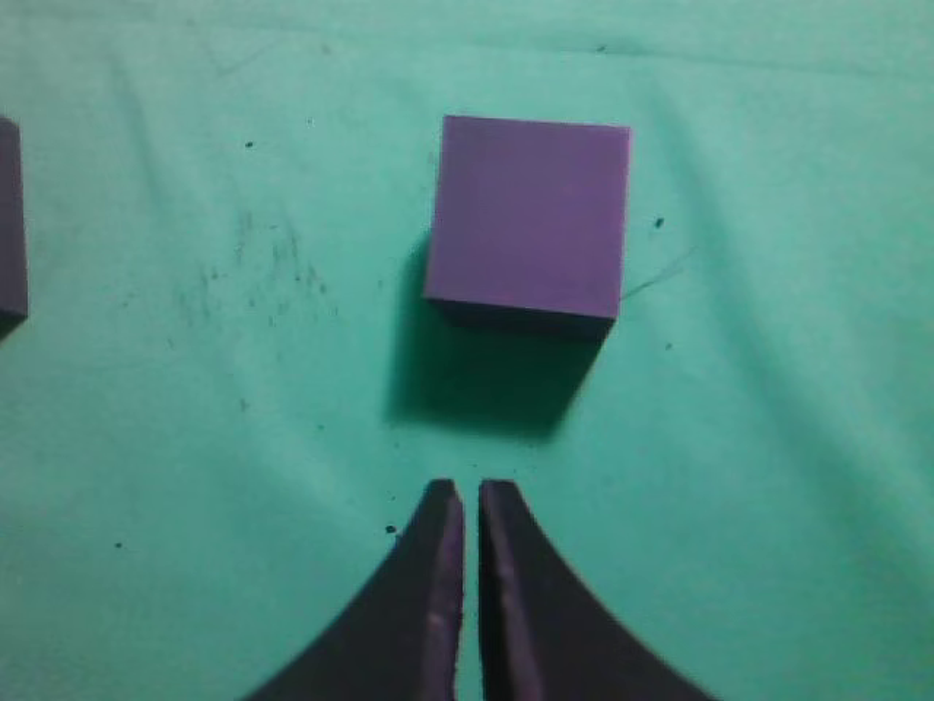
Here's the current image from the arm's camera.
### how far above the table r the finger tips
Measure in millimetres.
133 mm

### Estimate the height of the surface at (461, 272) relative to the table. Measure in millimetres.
55 mm

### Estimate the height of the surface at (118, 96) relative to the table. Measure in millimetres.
0 mm

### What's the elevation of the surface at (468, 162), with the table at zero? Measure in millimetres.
54 mm

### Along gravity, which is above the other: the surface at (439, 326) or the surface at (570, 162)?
The surface at (570, 162)

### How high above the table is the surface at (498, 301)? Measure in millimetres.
55 mm

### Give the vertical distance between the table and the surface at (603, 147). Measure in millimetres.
54 mm

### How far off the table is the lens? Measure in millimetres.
256 mm

